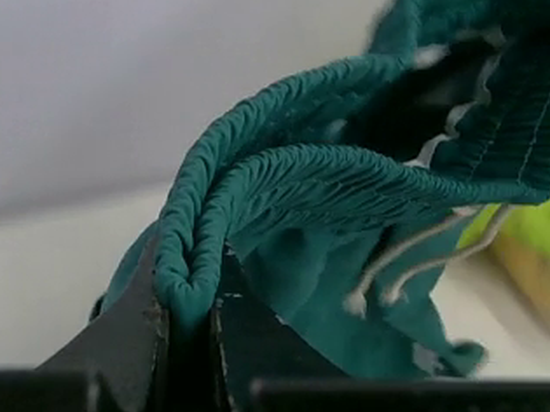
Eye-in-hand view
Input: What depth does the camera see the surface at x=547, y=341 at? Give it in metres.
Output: approximately 0.819 m
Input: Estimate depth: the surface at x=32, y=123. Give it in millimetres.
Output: approximately 616 mm
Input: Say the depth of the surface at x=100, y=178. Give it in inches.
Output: approximately 28.5 in
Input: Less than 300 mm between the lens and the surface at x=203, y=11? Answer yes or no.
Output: no
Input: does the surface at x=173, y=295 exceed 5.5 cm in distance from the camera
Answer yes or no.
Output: yes
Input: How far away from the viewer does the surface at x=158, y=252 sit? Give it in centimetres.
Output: approximately 12.1 cm
